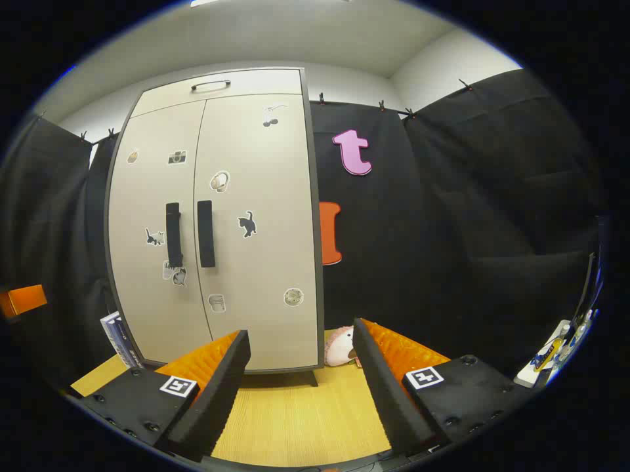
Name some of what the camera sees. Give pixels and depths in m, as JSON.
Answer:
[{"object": "pale plush toy", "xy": [339, 347], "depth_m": 0.677}]

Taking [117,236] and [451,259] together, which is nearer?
[117,236]

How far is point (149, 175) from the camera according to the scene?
1.266ft

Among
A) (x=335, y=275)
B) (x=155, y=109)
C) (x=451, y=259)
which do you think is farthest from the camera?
(x=335, y=275)

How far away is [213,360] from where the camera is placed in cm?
8.5

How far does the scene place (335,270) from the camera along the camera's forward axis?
1.128 m

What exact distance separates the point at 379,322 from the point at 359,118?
1.536 metres

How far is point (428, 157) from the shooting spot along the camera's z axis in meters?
0.943

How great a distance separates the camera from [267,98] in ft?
1.458

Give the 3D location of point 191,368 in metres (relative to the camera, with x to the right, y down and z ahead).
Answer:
(-0.061, 0.077, 0.073)

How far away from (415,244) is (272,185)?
0.941 meters

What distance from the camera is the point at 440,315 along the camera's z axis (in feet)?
2.921

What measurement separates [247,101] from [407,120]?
3.418 feet

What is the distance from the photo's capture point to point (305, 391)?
496mm

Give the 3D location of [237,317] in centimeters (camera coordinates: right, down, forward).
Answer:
(-18.4, 22.4, 44.4)

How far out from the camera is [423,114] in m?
0.884

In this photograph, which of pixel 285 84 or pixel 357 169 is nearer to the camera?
pixel 285 84

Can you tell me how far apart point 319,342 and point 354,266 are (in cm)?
71.0
